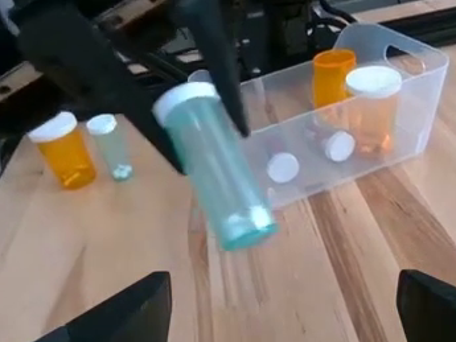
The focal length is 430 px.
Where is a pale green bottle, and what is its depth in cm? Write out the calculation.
Location: (212, 164)
Edge pixels: (177, 86), (254, 243)
Apparent size = sqrt((254 - 177)^2 + (243 - 86)^2) = 175 px
Actual size ≈ 7.2 cm
Distance from the camera = focal length * actual size / apparent size = 430 * 7.2 / 175 = 17.7 cm
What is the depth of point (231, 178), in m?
0.163
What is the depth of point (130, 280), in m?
0.323
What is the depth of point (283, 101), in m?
0.486
